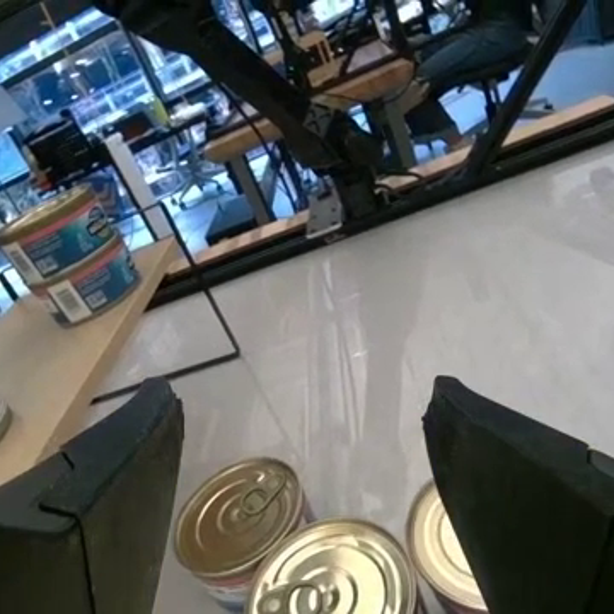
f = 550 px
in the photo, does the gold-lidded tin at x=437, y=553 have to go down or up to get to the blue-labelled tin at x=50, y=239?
Up

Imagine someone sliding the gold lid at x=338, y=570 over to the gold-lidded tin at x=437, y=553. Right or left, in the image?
Right

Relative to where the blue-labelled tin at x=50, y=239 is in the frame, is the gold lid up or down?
Down

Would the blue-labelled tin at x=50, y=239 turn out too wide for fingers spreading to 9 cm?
No

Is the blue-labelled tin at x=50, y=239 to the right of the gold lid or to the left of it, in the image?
Left

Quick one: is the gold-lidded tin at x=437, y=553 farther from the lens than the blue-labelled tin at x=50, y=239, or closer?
Closer

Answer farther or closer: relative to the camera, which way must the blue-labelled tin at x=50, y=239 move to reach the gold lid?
Closer

